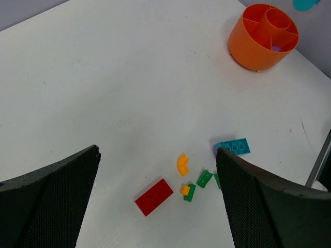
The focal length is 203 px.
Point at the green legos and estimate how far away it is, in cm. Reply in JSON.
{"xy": [204, 178], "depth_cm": 39.2}
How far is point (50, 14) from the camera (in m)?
0.45
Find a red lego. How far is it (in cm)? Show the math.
Position in the image: (154, 197)
Endpoints: (140, 208), (167, 185)
Span in pixels = √((167 − 140)² + (208 − 185)²) = 35 px
Real span ≈ 6.2 cm
Distance from the camera = focal length × real span / span in pixels = 203 × 6.2 / 35 = 36.0 cm
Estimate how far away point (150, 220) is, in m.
0.35
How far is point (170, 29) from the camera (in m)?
0.52
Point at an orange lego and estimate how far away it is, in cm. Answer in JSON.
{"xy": [183, 164], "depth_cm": 39.7}
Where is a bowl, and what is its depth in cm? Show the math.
Position in the image: (258, 49)
Endpoints: (245, 68), (281, 11)
Span in pixels = √((281 − 245)² + (68 − 11)²) = 67 px
Real span ≈ 16.4 cm
Distance from the camera = focal length × real span / span in pixels = 203 × 16.4 / 67 = 49.7 cm
